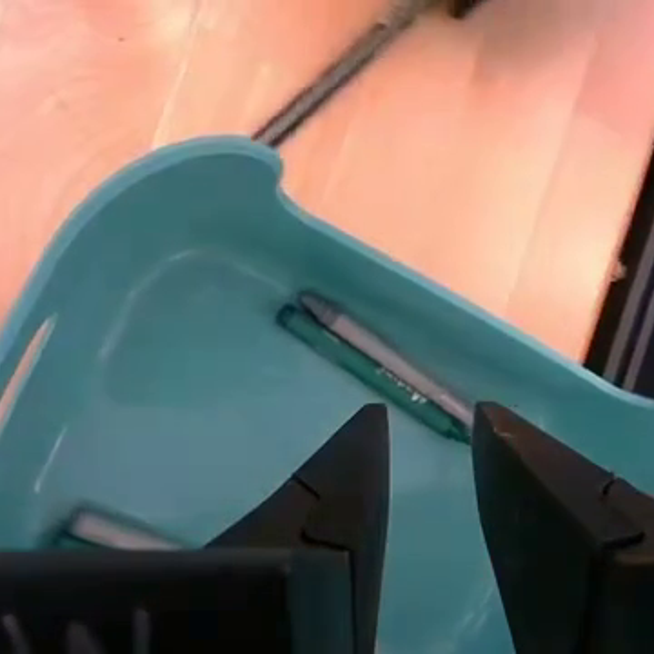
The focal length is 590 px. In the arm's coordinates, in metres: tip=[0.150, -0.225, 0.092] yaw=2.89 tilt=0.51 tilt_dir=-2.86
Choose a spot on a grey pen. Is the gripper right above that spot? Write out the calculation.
Grey pen: at (324, 309)
Spot straight below the gripper: (272, 364)
Error right in the picture ≈ 0.018 m
Error up in the picture ≈ 0.018 m
Picture right, in the arm's axes = (cos(yaw), sin(yaw)) = (cos(2.89), sin(2.89)) = (-0.969, 0.249)
Picture up, in the arm's axes = (-sin(yaw), cos(yaw)) = (-0.249, -0.969)
Move = error right × picture right + error up × picture up = 0.018 × (-0.969, 0.249) + 0.018 × (-0.249, -0.969) = (-0.022, -0.013) m
New position = tip + move = (0.150, -0.225) + (-0.022, -0.013) = (0.128, -0.238) m
Distance to move = √((-0.022)² + (-0.013)²) = 0.026 m
Lined up (within 0.02 m)? 0.026 ≥ 0.02, so no
